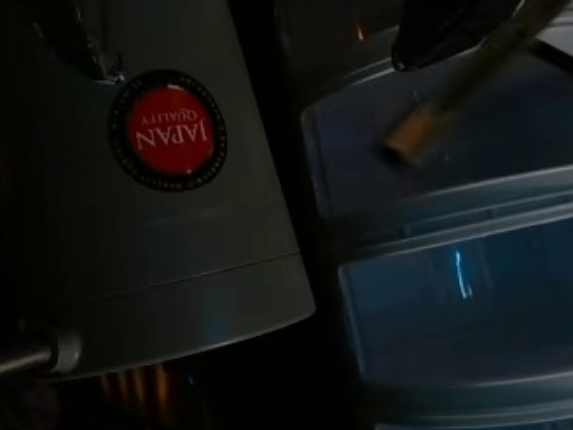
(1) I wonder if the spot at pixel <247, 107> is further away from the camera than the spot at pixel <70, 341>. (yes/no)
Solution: Yes.
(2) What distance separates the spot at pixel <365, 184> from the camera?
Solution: Approximately 44.1 centimeters.
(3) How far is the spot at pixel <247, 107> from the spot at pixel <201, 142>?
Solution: Approximately 3.5 centimeters.
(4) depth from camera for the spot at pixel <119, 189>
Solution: Approximately 24.3 centimeters.
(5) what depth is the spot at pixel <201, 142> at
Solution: Approximately 25.9 centimeters.
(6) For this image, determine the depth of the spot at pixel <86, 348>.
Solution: Approximately 24.0 centimeters.
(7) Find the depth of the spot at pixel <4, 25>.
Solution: Approximately 25.0 centimeters.
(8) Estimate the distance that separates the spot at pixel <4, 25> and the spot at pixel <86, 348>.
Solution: Approximately 12.6 centimeters.
